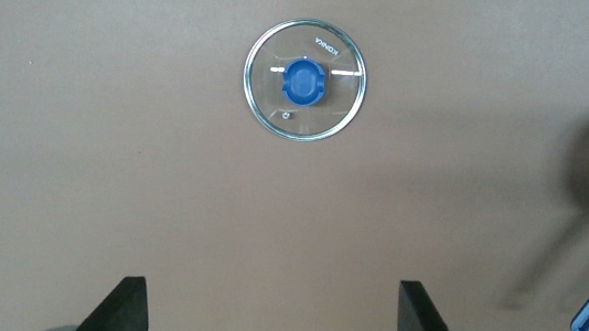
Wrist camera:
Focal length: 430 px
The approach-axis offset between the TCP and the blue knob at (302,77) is 39.8cm.
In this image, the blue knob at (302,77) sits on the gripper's right.
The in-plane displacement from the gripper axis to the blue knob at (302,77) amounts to 1.3cm to the right and 11.3cm up.
